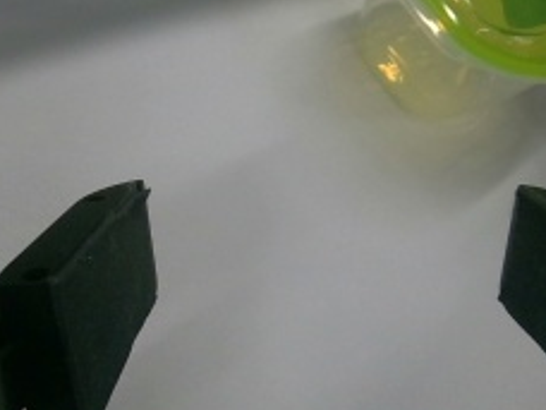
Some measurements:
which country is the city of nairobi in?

kenya

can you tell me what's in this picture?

two dark gripper fingers are held over a plain whitish surface, with part of a clear container with a lime-green rim showing in the top right corner.

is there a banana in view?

no, there's no banana

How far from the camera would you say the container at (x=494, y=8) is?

Depth: 201 mm.

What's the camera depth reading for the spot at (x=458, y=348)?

195 mm from the camera.

